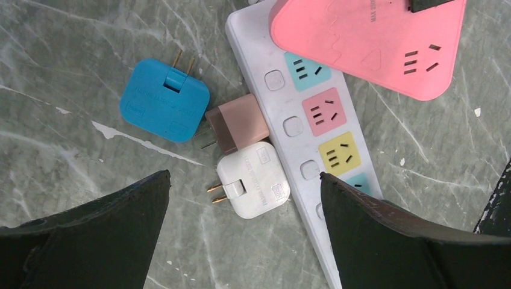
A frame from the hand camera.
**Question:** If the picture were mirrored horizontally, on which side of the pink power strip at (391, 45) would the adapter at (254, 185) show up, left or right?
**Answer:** right

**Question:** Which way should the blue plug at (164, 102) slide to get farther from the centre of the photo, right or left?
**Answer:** left

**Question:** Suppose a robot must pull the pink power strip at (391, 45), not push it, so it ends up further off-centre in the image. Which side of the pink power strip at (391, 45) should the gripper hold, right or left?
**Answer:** right

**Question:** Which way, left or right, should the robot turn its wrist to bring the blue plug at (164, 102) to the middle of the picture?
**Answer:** left

